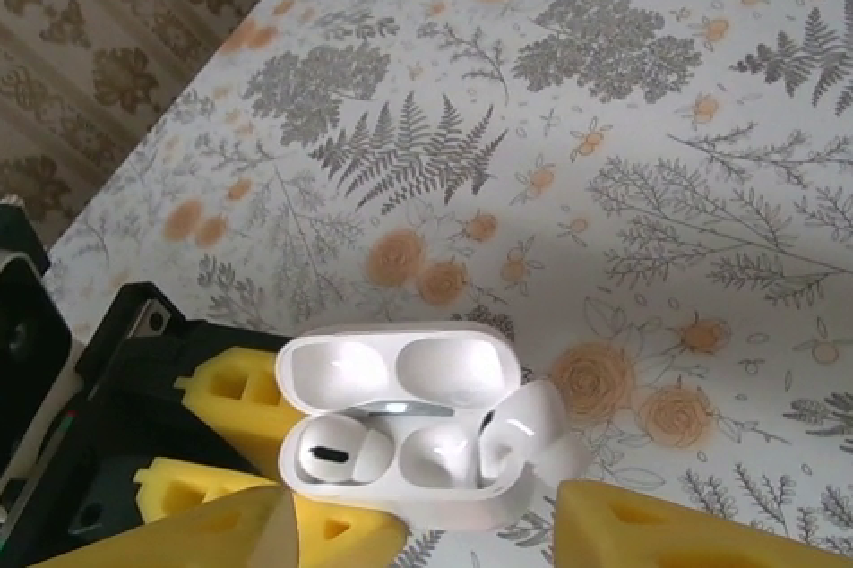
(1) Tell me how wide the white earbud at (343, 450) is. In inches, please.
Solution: Around 0.6in across.
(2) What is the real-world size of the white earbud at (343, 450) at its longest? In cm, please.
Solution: I'd put the white earbud at (343, 450) at 2.2cm.
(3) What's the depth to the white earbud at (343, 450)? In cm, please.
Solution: The white earbud at (343, 450) sits about 16.2cm away.
